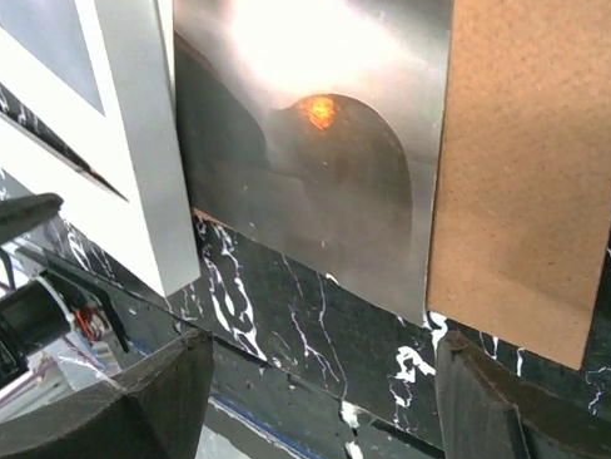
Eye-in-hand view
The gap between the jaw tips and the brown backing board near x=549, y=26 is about 10 cm.
